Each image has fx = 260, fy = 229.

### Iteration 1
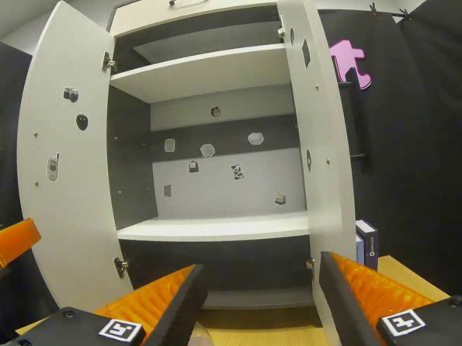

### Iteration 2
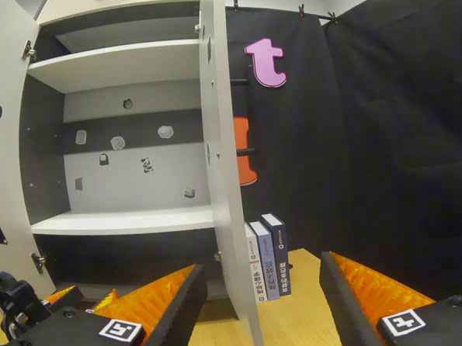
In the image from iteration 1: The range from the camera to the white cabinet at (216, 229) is 587 millimetres.
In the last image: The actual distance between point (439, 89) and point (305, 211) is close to 864 millimetres.
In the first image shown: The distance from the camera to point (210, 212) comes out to 812 millimetres.
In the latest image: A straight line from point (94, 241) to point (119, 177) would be 306 millimetres long.
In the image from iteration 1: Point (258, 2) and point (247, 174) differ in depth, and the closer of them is point (258, 2).
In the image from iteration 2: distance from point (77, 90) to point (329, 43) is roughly 1311 millimetres
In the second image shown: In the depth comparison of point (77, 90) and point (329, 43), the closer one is point (77, 90).
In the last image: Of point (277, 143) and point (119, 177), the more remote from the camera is point (277, 143).
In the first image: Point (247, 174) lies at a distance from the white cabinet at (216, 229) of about 270 millimetres.
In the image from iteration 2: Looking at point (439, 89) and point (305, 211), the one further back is point (305, 211).
